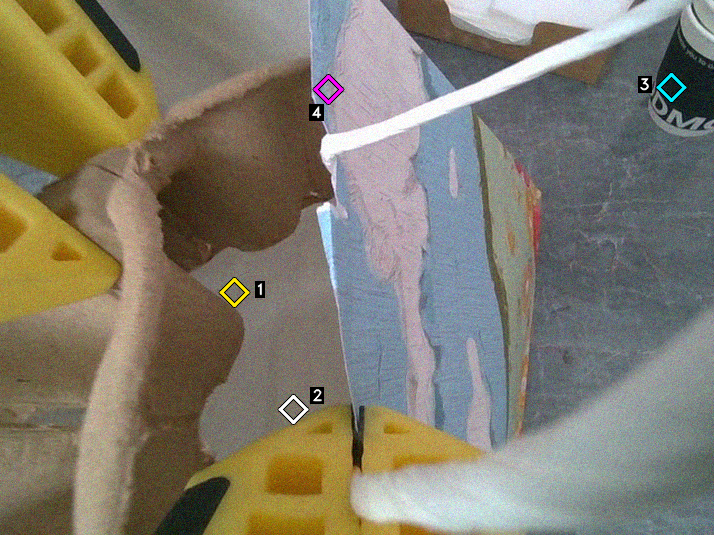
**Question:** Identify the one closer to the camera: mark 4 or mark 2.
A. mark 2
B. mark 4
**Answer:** B. mark 4

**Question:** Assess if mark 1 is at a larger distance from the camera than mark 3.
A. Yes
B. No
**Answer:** A. Yes

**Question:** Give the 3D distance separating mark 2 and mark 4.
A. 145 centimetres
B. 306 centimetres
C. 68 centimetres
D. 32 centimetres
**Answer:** D. 32 centimetres

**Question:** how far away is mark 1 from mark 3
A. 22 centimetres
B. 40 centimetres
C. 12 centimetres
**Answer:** B. 40 centimetres

